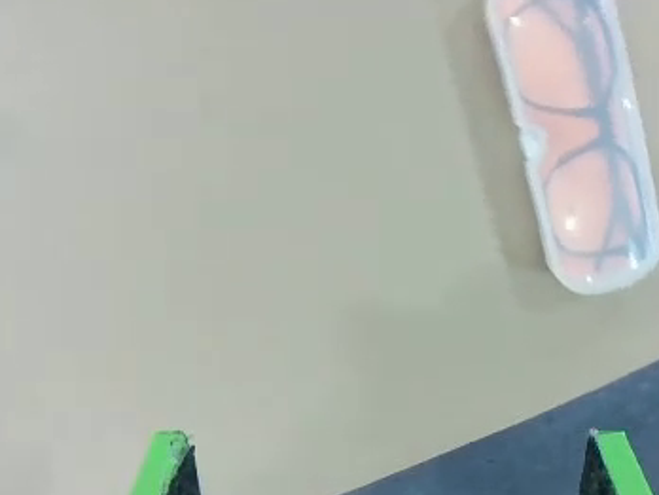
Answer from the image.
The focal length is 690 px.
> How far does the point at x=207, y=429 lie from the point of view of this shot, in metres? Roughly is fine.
Estimated at 0.36 m.
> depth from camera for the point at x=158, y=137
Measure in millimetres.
I'd estimate 317 mm.
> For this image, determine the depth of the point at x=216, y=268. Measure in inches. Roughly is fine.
The depth is 13 in.
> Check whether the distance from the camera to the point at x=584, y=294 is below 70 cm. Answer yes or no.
Yes.
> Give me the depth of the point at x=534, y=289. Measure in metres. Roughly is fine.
It's 0.35 m away.
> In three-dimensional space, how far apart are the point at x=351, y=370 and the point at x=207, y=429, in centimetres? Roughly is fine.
I get 8 cm.
